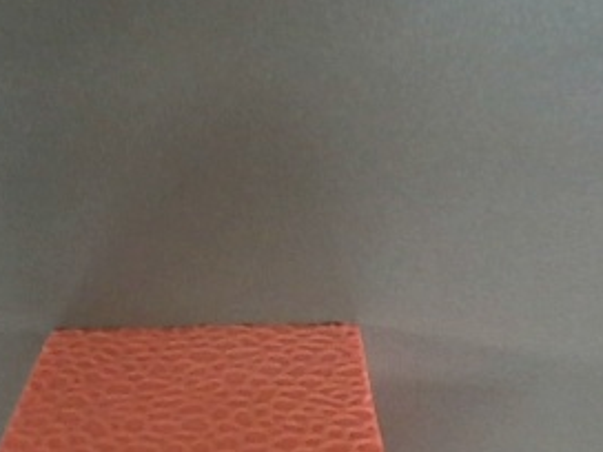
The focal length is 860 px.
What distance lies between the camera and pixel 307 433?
13.6 centimetres

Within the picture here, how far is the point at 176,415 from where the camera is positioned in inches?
5.53

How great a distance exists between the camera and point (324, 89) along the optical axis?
0.498 ft

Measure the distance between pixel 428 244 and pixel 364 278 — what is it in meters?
0.014

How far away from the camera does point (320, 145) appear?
0.155 metres

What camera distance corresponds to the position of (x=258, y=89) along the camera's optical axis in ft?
0.497

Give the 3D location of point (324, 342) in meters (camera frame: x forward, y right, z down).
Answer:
(0.163, 0.004, 0.022)

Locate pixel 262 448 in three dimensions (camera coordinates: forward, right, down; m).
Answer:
(0.132, -0.006, 0.035)

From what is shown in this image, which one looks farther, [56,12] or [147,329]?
[147,329]

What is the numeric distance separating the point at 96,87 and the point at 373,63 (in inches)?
1.90

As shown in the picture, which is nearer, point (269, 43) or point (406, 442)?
point (269, 43)

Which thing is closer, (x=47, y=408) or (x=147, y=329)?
(x=47, y=408)

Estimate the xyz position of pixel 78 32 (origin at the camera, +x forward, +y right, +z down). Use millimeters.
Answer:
(147, -38, -33)

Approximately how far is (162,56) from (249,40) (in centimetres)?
1.5

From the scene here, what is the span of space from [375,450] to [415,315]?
0.043m

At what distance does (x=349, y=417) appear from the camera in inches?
5.51

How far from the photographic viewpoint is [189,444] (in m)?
0.133

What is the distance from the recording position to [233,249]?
0.163 m

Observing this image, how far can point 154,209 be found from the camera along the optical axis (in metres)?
0.159

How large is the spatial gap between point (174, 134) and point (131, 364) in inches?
1.68

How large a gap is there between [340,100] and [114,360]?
0.206 ft
